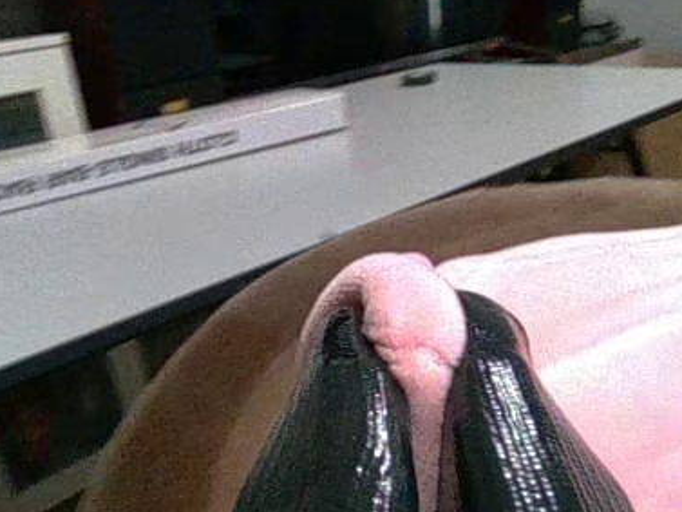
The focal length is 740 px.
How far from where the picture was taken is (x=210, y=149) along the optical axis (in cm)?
95.5

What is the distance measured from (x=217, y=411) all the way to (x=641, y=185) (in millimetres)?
452

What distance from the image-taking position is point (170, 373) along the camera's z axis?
0.504m

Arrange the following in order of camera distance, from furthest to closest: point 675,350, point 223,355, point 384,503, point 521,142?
point 521,142 > point 223,355 > point 675,350 > point 384,503

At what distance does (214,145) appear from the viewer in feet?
3.141

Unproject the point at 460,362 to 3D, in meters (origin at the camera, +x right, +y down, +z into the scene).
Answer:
(0.012, 0.011, 0.074)

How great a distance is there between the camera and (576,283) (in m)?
0.144

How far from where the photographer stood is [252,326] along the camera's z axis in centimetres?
53.2

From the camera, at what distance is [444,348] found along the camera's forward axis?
0.076 metres

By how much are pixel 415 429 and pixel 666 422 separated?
5.8cm

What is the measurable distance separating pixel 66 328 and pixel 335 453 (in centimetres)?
51.3

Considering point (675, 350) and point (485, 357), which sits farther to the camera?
point (675, 350)

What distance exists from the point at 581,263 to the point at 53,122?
3.767 feet

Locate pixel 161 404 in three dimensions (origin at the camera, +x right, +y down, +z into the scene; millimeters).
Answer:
(-116, 97, 479)

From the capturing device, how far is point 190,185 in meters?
0.872

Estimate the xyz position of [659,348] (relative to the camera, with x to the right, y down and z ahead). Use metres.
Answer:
(0.054, 0.016, 0.125)

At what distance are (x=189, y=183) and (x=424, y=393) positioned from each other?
83.4 centimetres

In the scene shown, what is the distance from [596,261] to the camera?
15.3cm

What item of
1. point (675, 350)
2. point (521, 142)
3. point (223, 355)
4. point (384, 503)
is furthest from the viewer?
point (521, 142)

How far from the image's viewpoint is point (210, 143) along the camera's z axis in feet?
3.132

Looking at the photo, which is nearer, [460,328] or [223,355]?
[460,328]

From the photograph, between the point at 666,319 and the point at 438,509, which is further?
the point at 666,319
